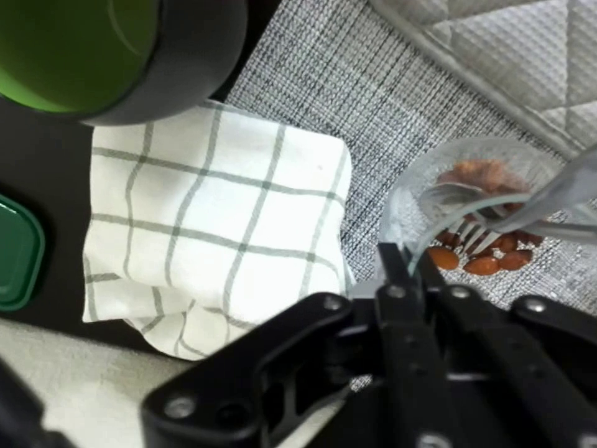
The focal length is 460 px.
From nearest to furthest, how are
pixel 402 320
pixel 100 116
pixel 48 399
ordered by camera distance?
pixel 402 320, pixel 100 116, pixel 48 399

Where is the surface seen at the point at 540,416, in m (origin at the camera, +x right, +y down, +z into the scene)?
(0.040, 0.032, 0.074)

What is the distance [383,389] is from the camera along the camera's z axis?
3.53 inches

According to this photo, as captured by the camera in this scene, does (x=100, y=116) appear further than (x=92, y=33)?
No

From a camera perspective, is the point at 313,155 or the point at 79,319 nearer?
the point at 313,155

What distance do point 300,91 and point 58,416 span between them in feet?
0.82

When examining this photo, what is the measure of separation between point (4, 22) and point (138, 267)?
0.13m

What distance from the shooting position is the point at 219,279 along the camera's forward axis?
0.23 m

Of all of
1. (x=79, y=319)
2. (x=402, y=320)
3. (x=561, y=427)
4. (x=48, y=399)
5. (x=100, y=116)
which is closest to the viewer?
(x=561, y=427)

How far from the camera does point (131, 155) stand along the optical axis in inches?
10.21

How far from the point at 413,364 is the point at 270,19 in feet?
0.69

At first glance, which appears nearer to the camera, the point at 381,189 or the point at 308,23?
the point at 308,23

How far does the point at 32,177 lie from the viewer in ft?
1.00

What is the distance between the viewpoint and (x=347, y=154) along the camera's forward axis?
25.8cm

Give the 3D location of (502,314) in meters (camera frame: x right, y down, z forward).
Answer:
(0.055, 0.024, 0.120)

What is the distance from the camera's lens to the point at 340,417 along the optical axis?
0.282ft

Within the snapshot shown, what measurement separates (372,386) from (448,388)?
0.02 meters

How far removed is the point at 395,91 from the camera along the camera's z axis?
24.9 cm

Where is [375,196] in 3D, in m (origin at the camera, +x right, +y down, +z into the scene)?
(0.047, -0.017, 0.274)

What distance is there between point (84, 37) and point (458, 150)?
198mm

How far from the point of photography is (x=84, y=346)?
0.35 meters

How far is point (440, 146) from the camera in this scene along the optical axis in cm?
25.5
